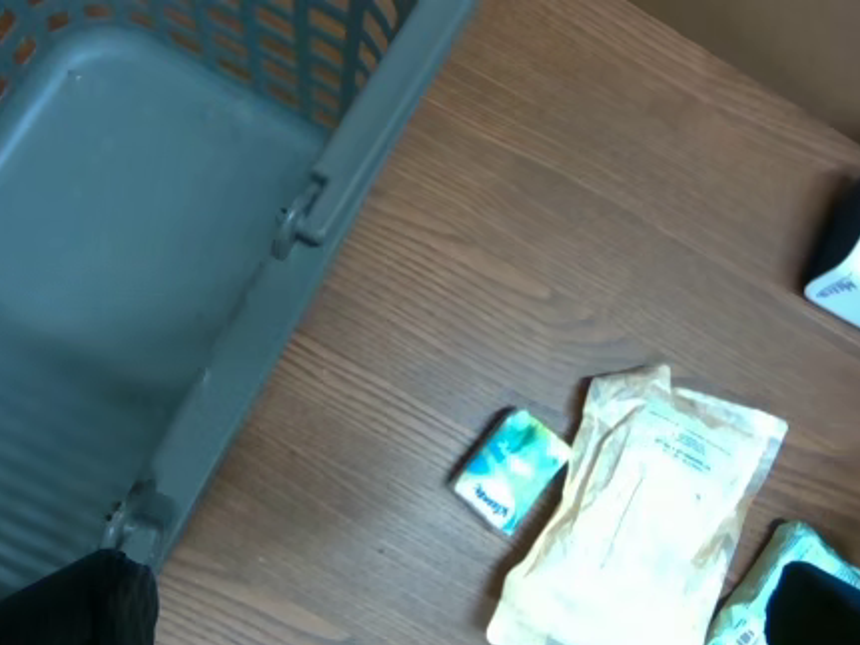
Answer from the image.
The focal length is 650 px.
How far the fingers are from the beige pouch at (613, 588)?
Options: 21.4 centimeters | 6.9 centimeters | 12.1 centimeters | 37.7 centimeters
37.7 centimeters
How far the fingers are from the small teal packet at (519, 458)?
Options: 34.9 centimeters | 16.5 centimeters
34.9 centimeters
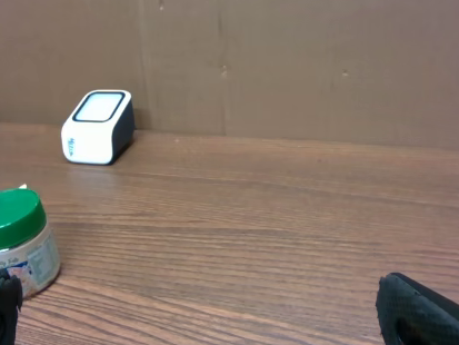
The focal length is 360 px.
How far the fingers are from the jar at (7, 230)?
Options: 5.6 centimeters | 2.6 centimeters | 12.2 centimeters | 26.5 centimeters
26.5 centimeters
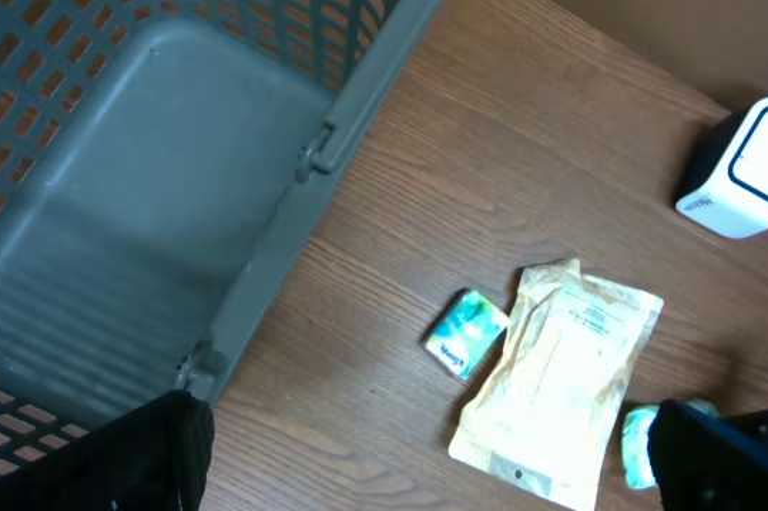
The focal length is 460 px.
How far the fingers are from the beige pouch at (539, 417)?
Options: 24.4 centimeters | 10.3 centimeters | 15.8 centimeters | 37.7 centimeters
37.7 centimeters
